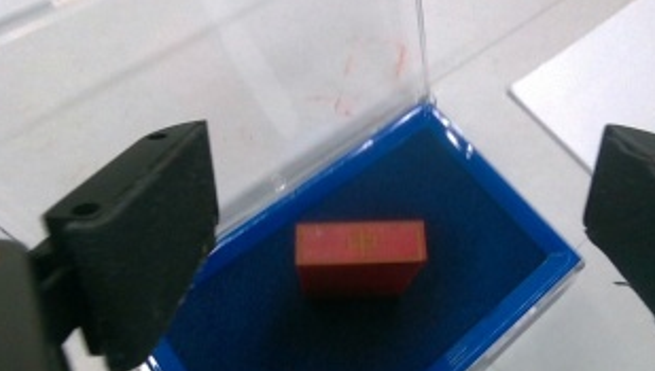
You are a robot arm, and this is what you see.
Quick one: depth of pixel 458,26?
21.6 centimeters
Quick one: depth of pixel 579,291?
16.2 centimeters
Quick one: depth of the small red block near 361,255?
11.2 centimeters
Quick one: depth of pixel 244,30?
20.2 centimeters
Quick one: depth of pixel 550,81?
20.1 centimeters
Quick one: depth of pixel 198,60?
20.2 centimeters
